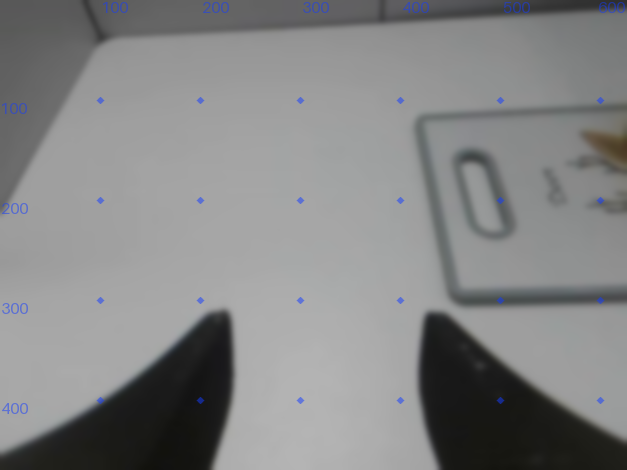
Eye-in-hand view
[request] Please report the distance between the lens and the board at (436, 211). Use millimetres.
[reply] 435 millimeters.
